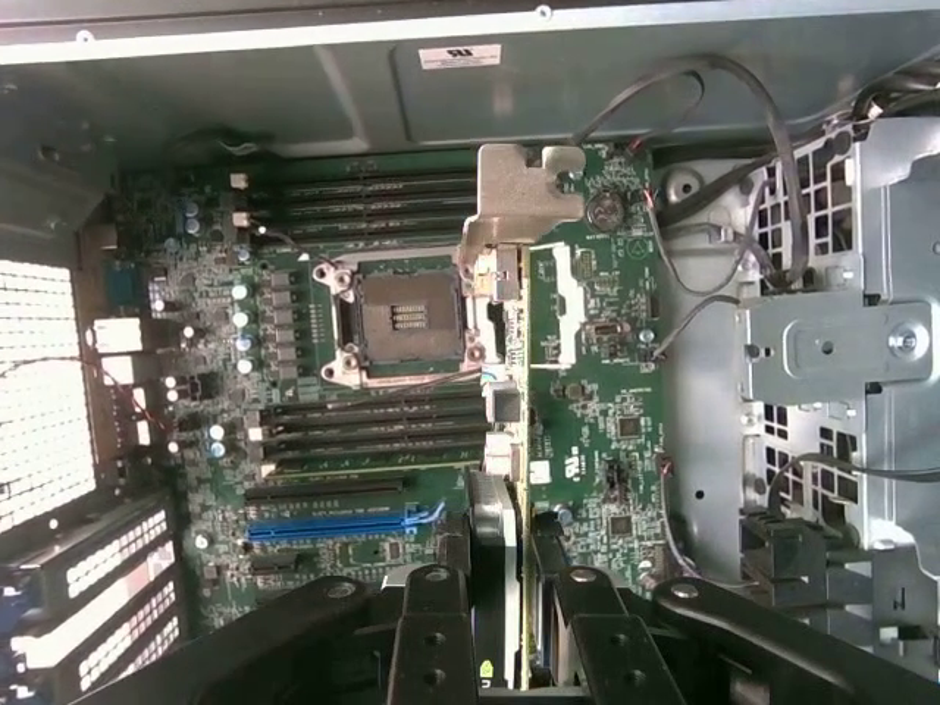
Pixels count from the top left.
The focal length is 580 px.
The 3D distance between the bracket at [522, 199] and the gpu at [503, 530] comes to 8 cm.
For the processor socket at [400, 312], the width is 8 cm.
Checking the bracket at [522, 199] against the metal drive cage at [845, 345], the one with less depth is the bracket.
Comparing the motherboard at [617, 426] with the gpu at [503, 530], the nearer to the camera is the gpu.
